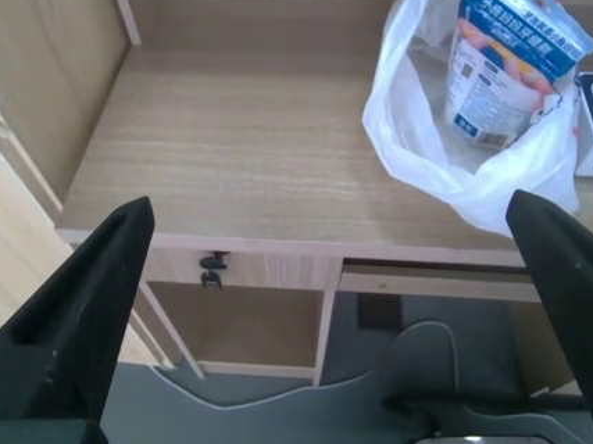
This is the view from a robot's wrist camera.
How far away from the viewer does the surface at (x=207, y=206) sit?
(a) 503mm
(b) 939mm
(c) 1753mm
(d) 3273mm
a
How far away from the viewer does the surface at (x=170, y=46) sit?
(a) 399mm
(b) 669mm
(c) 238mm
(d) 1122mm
b
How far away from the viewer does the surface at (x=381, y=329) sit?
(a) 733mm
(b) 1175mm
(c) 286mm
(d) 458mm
b
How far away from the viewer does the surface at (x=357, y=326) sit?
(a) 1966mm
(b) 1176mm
b
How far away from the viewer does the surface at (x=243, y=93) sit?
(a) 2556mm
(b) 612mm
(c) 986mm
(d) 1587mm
b
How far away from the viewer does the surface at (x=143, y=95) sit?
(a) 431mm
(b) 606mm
b
